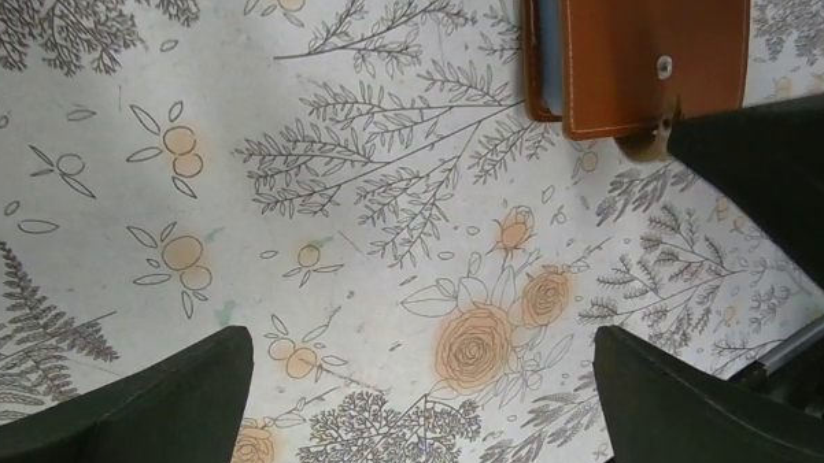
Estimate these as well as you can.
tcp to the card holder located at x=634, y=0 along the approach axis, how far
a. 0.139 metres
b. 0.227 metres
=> a
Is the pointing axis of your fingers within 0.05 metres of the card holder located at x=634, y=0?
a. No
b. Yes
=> a
